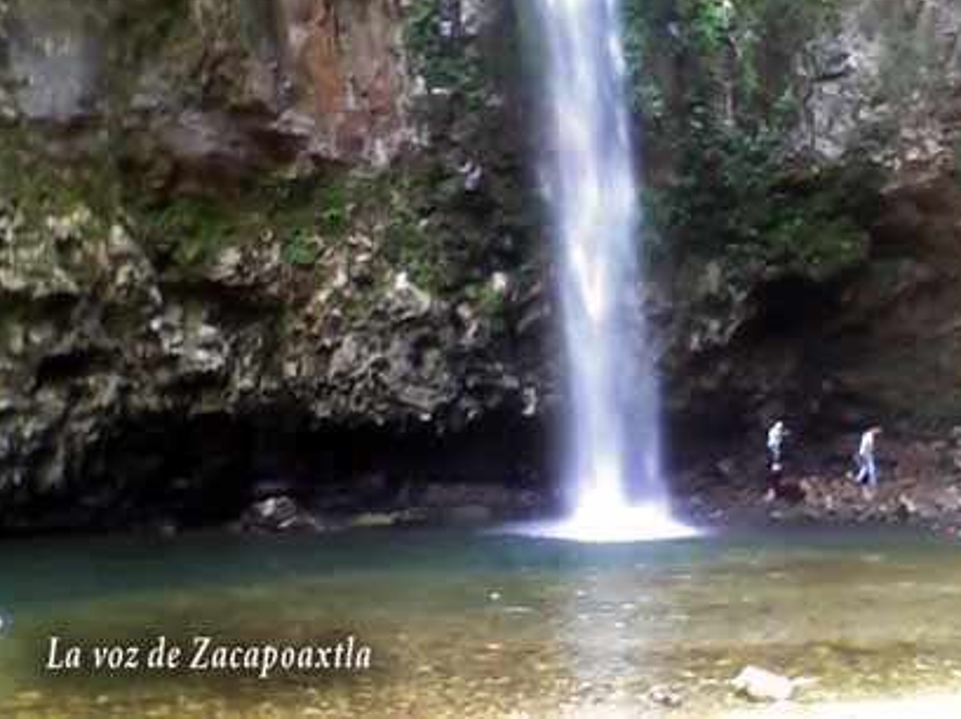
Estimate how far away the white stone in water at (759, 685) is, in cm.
893.8
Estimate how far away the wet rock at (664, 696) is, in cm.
899.2
